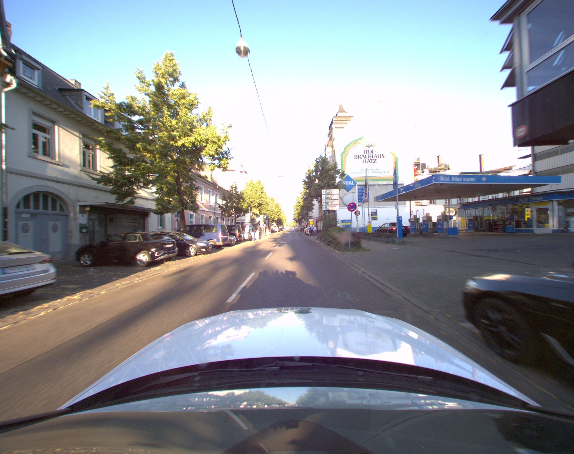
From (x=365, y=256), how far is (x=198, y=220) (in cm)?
2396

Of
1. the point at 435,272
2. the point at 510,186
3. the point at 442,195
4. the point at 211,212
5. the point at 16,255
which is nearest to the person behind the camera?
the point at 16,255

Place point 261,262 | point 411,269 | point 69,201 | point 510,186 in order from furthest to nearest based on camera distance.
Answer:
1. point 510,186
2. point 69,201
3. point 261,262
4. point 411,269

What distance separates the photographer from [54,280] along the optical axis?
5096mm

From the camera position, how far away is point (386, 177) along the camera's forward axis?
117ft

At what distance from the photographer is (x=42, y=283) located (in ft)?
16.2

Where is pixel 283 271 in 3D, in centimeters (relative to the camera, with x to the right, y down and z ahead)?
(-26, 154, 739)

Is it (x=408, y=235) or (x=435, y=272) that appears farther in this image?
(x=408, y=235)

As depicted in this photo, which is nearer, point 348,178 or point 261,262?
point 261,262

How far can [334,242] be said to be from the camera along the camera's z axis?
15664 mm

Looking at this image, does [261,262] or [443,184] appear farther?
[443,184]

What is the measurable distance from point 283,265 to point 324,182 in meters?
19.3

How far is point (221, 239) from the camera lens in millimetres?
16512

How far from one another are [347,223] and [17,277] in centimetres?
3408

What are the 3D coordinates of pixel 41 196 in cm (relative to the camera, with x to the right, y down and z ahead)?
(-1423, -166, 1228)

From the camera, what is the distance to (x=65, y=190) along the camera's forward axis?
38.7 feet

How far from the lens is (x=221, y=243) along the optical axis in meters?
16.5

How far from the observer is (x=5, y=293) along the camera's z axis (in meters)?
4.35

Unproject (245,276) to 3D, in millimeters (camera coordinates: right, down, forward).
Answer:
(-1421, 1559, 6733)

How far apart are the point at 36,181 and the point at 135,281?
30.3 ft

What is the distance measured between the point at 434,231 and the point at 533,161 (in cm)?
1612

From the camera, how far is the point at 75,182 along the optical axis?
12.2m

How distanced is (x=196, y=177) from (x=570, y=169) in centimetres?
3440
